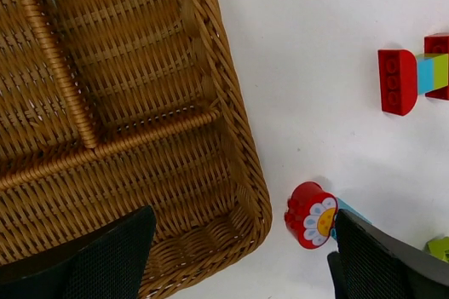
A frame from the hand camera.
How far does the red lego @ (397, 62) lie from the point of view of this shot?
Approximately 308 millimetres.
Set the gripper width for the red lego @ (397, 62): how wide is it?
Approximately 35 millimetres.
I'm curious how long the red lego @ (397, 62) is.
Approximately 62 millimetres.
